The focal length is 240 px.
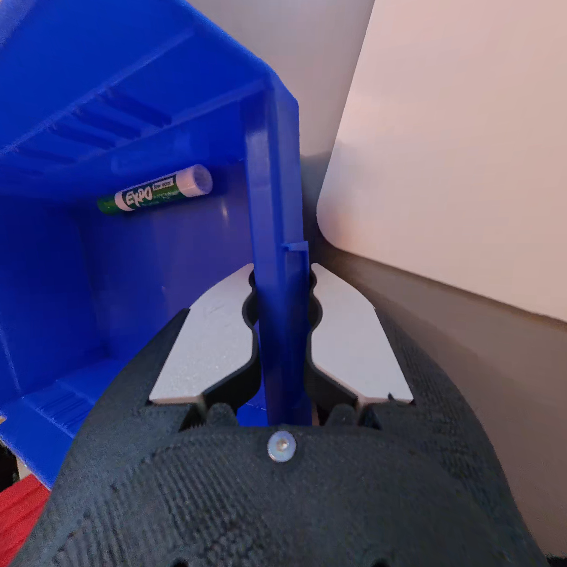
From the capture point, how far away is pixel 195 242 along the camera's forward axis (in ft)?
0.583

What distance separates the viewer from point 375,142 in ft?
0.386

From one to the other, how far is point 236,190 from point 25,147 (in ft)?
0.391

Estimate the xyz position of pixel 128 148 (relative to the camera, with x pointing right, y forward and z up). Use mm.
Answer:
(-89, 136, 78)

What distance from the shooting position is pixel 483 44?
0.093 m

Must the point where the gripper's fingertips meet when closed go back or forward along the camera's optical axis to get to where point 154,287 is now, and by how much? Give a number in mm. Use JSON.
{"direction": "forward", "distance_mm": 70}

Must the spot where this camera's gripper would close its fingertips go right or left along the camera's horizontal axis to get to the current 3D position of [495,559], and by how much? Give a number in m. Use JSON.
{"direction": "right", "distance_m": 0.033}

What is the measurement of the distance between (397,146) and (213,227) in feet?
0.387

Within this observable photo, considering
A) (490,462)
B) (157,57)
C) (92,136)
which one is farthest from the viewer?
(92,136)

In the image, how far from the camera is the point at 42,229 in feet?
0.772

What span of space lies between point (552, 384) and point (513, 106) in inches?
4.65

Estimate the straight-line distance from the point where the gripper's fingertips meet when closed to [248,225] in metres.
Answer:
0.036

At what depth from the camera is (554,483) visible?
112 mm

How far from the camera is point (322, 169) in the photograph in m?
0.133

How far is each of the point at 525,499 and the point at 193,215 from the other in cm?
24.9

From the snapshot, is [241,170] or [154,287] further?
[154,287]

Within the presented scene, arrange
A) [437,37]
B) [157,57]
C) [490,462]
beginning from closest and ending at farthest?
[490,462]
[157,57]
[437,37]

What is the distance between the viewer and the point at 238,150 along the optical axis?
13.5 centimetres

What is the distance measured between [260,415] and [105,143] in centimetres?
19.6

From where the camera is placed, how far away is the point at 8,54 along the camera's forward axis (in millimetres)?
76

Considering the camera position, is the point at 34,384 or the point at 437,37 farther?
the point at 34,384

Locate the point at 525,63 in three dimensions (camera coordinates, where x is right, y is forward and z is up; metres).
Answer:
(0.091, 0.089, 0.083)

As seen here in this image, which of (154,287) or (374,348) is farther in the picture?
(154,287)

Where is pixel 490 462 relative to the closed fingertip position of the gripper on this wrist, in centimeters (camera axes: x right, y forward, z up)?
(4.5, -9.3, -4.7)

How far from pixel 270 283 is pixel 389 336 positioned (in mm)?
52

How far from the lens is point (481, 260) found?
0.108 metres

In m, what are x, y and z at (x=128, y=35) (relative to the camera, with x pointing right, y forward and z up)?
(-0.046, 0.070, 0.073)
